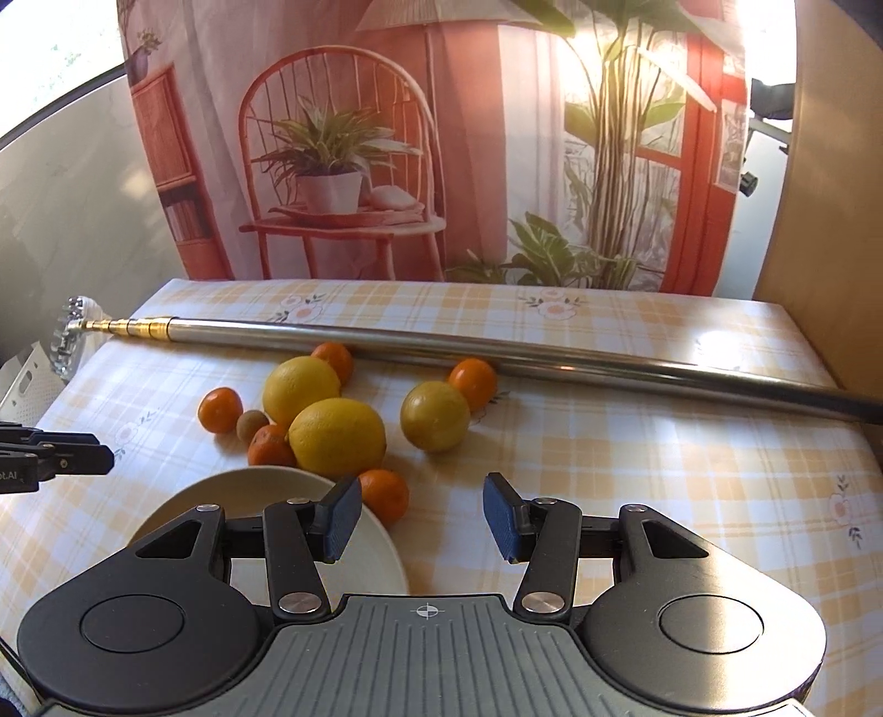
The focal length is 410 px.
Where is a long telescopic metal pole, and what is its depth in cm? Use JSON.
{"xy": [497, 353], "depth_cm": 31.6}
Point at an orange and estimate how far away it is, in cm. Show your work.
Pixel: (385, 492)
Edge pixels: (366, 471), (404, 514)
Apparent size = sqrt((404 - 366)**2 + (514 - 471)**2) = 57 px
True size ~ 3.4 cm
Distance = focal length * true size / apparent size = 410 * 3.4 / 57 = 24.5 cm
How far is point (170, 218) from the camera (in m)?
0.844
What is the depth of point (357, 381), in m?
0.347
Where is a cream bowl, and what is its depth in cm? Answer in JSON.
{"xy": [260, 491], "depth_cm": 25.2}
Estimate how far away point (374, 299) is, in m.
0.447
